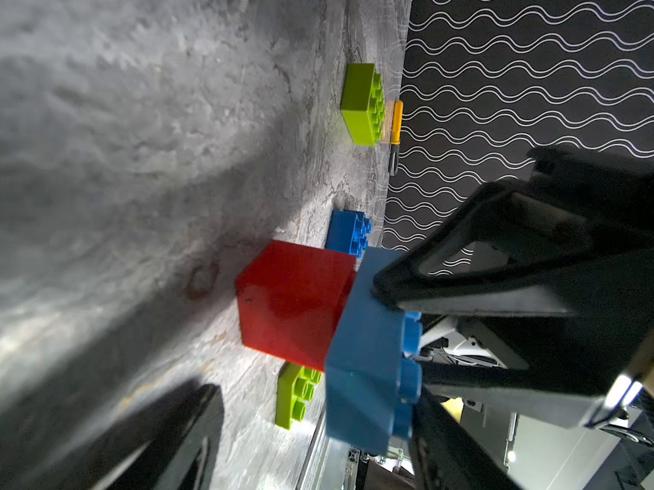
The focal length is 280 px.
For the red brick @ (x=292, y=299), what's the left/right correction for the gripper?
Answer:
0.8cm to the left
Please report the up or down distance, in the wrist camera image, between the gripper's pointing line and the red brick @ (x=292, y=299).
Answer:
2.5cm up
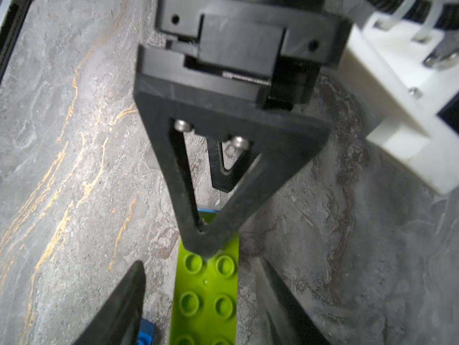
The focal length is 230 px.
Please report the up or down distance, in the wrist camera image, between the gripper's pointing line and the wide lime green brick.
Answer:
2.8cm down
